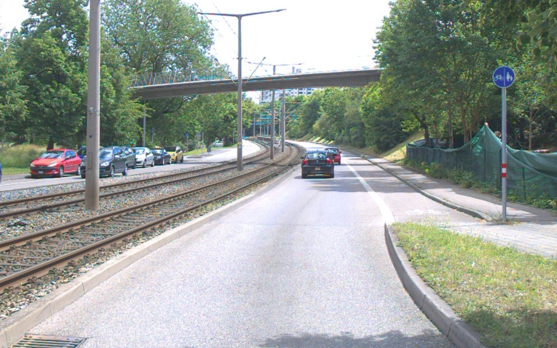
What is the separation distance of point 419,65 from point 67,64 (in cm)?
2445

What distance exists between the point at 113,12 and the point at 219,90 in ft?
52.2

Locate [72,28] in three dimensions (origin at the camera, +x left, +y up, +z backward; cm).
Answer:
(1421, 958, -4878)

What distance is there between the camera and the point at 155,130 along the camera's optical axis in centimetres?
6769

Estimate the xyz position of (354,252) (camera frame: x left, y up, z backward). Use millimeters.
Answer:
(-1110, -1093, -10830)

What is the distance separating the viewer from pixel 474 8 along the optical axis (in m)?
6.06

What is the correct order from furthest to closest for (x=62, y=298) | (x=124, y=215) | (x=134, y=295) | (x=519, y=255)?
(x=124, y=215) > (x=519, y=255) > (x=134, y=295) > (x=62, y=298)

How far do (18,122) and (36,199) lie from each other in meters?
25.2

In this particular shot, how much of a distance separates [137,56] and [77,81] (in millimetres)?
26048

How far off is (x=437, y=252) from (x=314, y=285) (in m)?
2.06

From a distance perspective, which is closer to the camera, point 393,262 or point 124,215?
point 393,262

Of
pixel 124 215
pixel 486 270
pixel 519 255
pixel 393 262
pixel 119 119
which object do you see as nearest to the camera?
pixel 486 270

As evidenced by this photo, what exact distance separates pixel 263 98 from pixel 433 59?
4889cm

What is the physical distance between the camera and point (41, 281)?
28.7ft

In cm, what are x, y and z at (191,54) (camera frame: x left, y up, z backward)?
(880, 1150, -7270)

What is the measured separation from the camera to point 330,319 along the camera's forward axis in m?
6.60

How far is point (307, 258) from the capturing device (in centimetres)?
1014

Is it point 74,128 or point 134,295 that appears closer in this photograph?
point 134,295

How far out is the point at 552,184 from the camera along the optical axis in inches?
685

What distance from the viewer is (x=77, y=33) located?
48.8 meters

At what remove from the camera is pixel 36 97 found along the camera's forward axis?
4377 centimetres

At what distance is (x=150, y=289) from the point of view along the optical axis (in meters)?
7.65

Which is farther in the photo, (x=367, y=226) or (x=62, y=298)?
(x=367, y=226)
